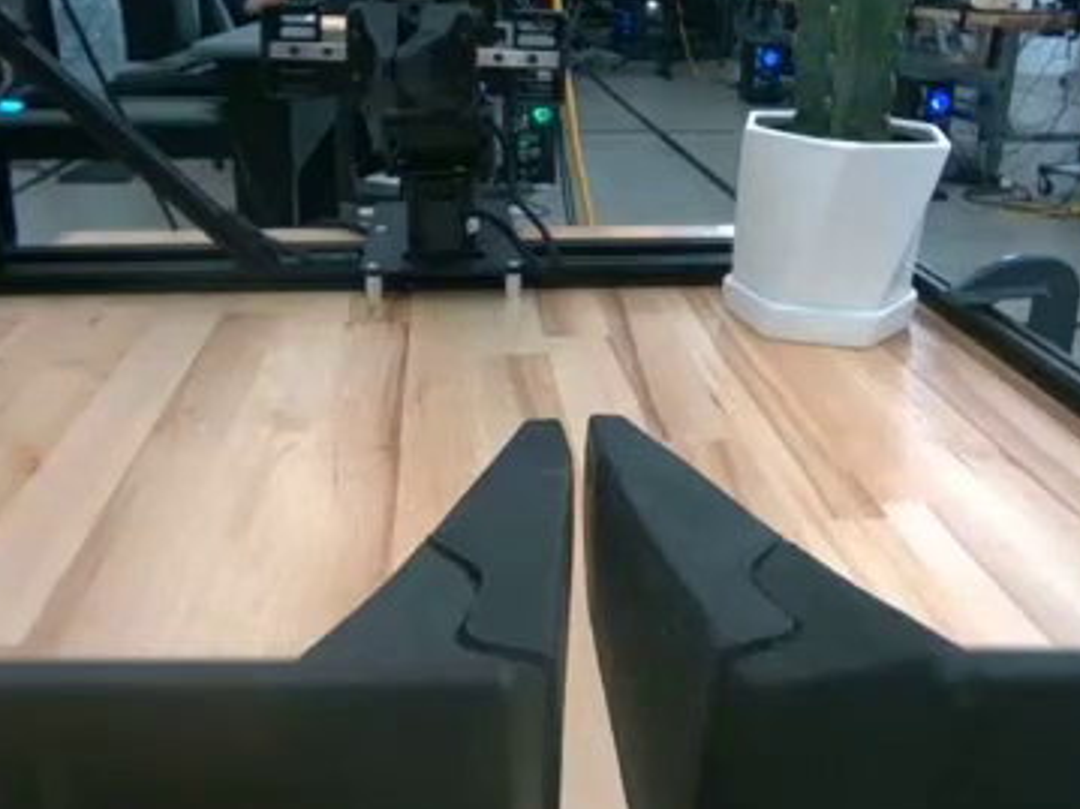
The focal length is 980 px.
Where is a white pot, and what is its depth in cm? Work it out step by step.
Position in the image: (831, 206)
Edges: (822, 341), (846, 144)
Apparent span = sqrt((846 - 822)^2 + (341 - 144)^2) = 198 px
Actual span ≈ 13.4 cm
Depth = focal length * actual span / apparent span = 980 * 13.4 / 198 = 66.3 cm
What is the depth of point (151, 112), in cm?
124.8
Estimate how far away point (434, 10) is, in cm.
56.6
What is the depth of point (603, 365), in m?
0.628
